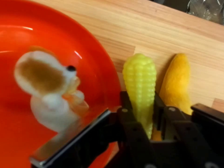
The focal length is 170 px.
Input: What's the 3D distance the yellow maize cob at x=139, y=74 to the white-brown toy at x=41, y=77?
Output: roughly 8.8 cm
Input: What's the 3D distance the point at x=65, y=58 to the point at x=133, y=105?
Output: roughly 8.9 cm
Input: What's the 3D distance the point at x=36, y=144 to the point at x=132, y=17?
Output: roughly 17.3 cm
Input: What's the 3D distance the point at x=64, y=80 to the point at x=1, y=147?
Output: roughly 11.0 cm
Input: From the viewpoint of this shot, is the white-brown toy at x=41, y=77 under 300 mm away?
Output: Yes
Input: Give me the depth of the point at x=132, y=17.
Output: That's 18.0 cm.
